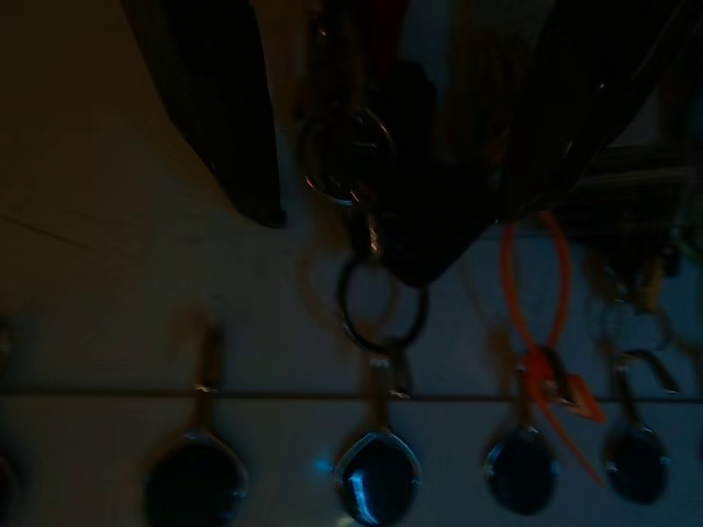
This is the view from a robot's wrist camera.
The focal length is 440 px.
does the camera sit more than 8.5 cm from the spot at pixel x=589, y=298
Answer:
Yes
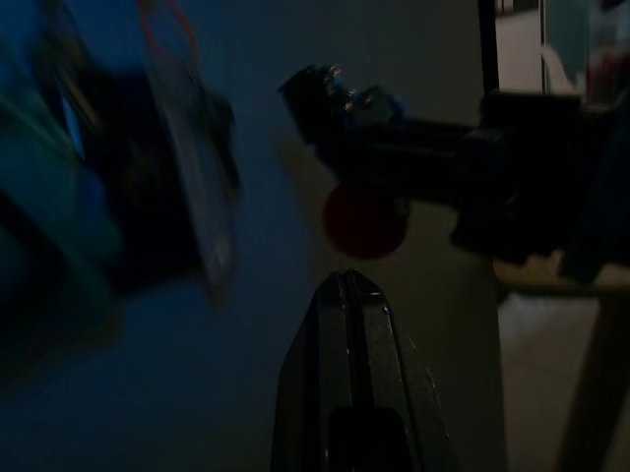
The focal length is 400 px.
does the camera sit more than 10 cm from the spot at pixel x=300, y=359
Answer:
No
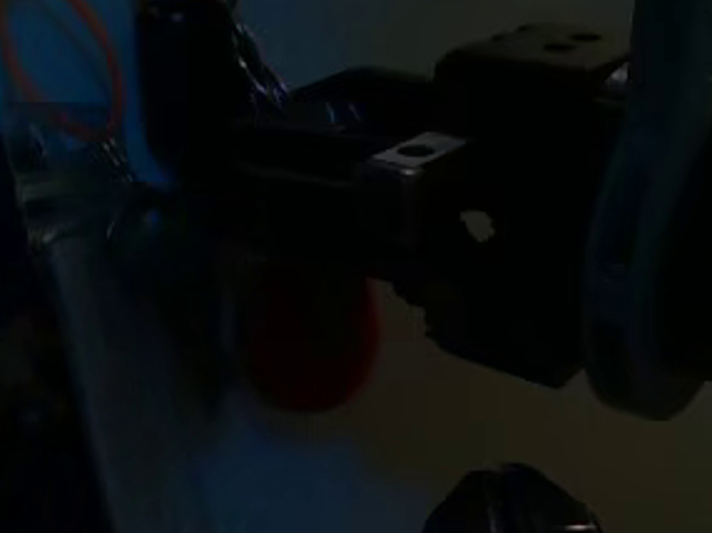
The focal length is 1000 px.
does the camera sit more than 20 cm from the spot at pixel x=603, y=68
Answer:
No
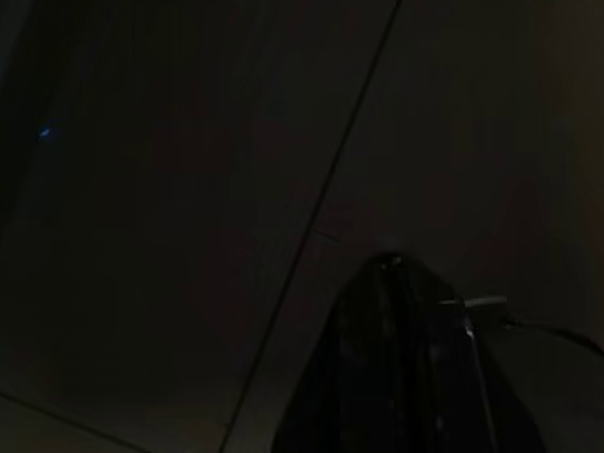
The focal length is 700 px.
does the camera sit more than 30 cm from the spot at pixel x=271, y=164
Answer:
Yes
